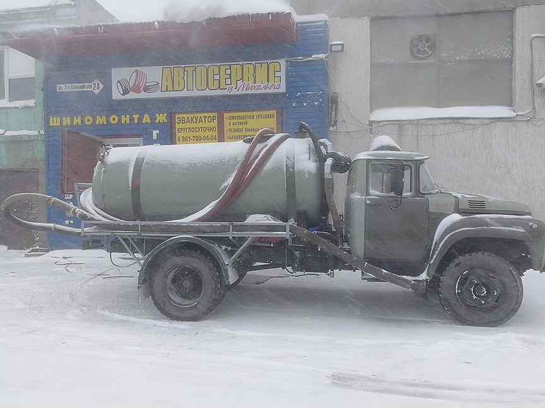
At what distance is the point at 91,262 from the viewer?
1009 cm

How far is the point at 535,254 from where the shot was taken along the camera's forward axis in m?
5.45

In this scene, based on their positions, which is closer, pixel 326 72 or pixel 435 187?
pixel 435 187

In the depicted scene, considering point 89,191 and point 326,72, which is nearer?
point 89,191

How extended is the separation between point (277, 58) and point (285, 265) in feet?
20.6

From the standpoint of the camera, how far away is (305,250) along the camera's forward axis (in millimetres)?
6250

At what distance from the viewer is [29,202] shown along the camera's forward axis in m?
12.8

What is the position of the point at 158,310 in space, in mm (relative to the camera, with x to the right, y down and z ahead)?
(-1566, 1463, 6277)

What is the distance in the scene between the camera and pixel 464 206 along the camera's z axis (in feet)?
18.4

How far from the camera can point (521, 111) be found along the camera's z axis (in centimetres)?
1005

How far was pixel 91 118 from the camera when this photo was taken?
467 inches

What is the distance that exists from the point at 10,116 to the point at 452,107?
1168 cm

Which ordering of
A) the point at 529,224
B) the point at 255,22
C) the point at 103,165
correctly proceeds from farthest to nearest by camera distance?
the point at 255,22 → the point at 103,165 → the point at 529,224

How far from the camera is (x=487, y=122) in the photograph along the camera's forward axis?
1015 cm

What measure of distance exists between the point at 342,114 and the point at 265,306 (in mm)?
5865

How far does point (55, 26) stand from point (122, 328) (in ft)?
33.9

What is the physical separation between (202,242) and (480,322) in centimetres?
350

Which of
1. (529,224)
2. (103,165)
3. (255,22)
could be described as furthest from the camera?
(255,22)

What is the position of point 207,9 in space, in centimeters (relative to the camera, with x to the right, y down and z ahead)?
(-144, -431, 1012)

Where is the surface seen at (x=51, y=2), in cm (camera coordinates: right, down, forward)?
(-626, -571, 1299)

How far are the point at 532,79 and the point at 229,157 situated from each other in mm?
7680

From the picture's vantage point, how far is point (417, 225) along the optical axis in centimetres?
570

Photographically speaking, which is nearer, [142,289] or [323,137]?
[142,289]
